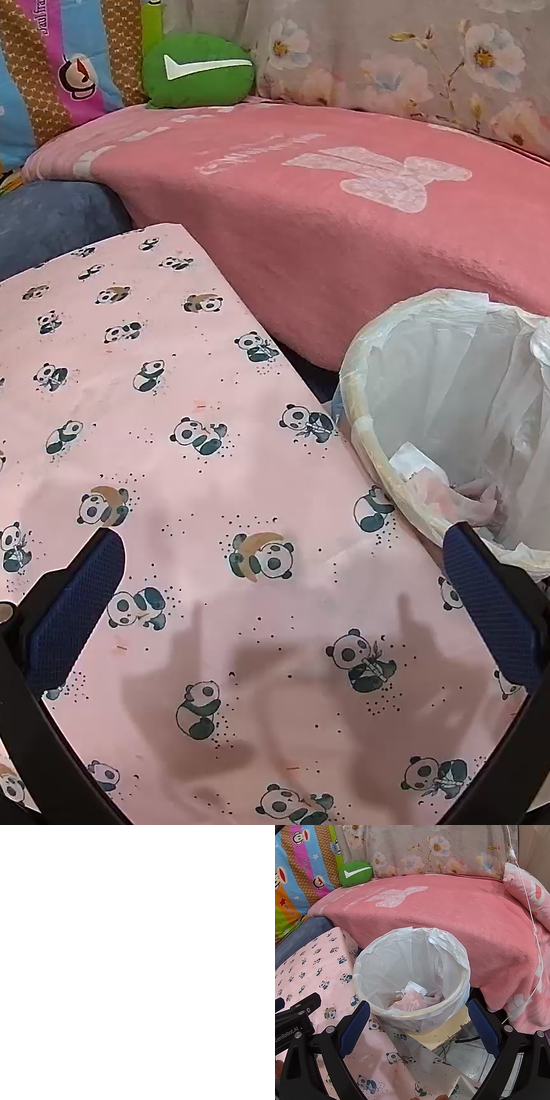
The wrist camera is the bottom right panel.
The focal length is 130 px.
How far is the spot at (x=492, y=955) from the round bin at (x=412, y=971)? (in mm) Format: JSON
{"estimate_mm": 259}
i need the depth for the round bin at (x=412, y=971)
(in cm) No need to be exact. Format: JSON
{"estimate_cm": 44}
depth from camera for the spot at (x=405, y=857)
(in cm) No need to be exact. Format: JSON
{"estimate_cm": 79}
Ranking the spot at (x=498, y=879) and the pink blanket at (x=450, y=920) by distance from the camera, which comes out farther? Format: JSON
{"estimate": "spot at (x=498, y=879)"}
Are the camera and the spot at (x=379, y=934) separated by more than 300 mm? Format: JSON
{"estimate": true}
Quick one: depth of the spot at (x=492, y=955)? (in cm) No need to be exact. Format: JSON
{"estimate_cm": 29}
